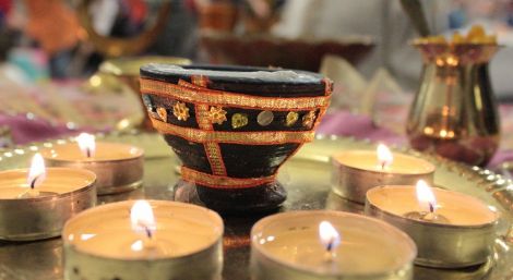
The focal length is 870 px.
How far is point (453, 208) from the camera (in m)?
0.293
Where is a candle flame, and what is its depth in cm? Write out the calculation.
Position in the image: (143, 218)
Opposite edges: (138, 201), (148, 238)
Size in pixels = √((148 − 138)² + (238 − 201)²) = 38 px
True size ≈ 1.1 cm
Depth = focal length × true size ÷ size in pixels = 870 × 1.1 ÷ 38 = 25.2 cm
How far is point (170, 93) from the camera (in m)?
0.275
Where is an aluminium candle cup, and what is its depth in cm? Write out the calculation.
Position in the image: (439, 235)
Opposite edges: (367, 197), (492, 245)
Size in pixels = √((492 − 367)² + (245 − 197)²) = 134 px
True size ≈ 4.0 cm
Depth = focal length × true size ÷ size in pixels = 870 × 4.0 ÷ 134 = 26.0 cm
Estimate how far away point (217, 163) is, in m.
0.286
